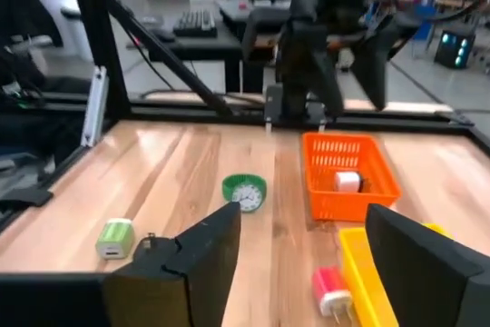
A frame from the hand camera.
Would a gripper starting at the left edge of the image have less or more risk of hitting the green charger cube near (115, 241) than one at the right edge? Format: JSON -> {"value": "more"}
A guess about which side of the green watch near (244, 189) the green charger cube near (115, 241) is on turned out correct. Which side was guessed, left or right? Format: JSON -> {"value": "left"}
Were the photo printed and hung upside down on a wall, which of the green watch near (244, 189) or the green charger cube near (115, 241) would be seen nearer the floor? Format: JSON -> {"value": "the green watch"}
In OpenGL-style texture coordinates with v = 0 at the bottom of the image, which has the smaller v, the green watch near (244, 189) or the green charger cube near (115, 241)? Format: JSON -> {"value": "the green charger cube"}
